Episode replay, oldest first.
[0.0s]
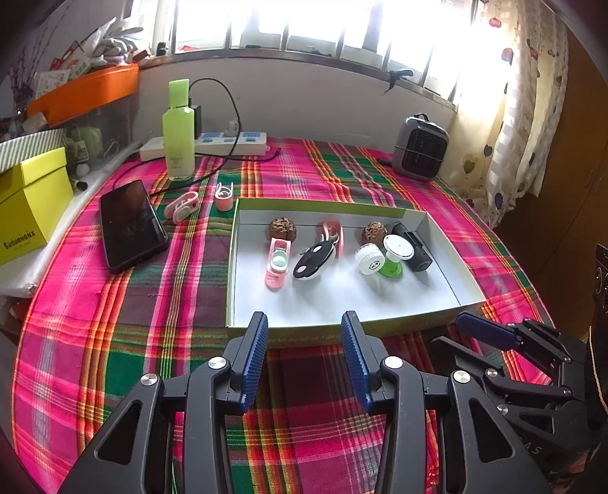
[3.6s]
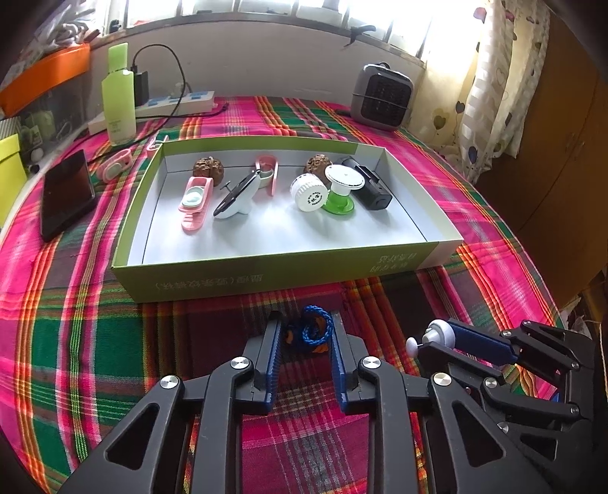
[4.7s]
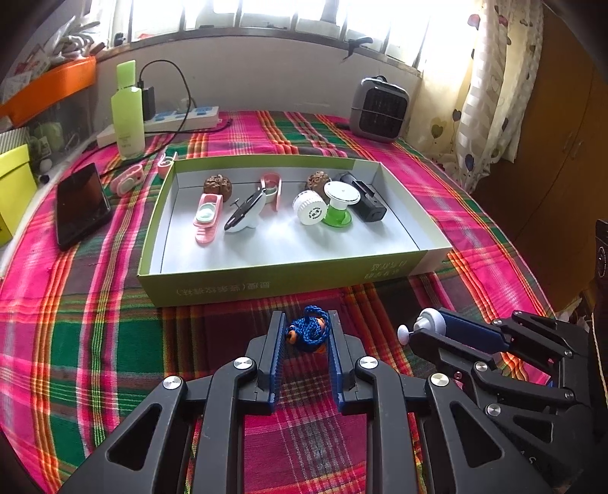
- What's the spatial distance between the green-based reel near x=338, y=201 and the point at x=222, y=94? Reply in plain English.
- About 50.2cm apart.
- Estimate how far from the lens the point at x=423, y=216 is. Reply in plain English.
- 21.0cm from the camera.
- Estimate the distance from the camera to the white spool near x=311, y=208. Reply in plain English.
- The camera is 19.7cm from the white spool near x=311, y=208.
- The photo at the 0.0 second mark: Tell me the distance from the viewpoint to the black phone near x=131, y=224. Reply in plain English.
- About 21.2cm.
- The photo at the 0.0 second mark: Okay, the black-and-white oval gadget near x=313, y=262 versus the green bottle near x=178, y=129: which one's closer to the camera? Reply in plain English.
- Pretty sure it's the black-and-white oval gadget.
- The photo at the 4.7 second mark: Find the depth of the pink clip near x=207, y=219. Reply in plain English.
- 16.4cm or so.
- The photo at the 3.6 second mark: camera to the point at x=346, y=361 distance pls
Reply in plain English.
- That's 8.0cm.
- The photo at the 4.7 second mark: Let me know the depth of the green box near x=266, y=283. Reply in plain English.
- The camera is 14.2cm from the green box near x=266, y=283.
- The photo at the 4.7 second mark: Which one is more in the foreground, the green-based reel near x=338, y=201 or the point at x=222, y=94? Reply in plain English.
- the green-based reel near x=338, y=201
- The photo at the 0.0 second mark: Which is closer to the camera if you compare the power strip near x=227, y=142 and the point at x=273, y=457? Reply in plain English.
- the point at x=273, y=457
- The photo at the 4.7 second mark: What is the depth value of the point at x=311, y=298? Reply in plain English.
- Depth: 16.5cm.
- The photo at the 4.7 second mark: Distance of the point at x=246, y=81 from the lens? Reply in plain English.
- Its depth is about 44.7cm.
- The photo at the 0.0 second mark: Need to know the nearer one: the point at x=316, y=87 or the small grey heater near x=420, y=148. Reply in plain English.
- The small grey heater near x=420, y=148, it seems.
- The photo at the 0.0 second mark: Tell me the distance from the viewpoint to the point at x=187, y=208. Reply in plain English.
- 24.1cm.
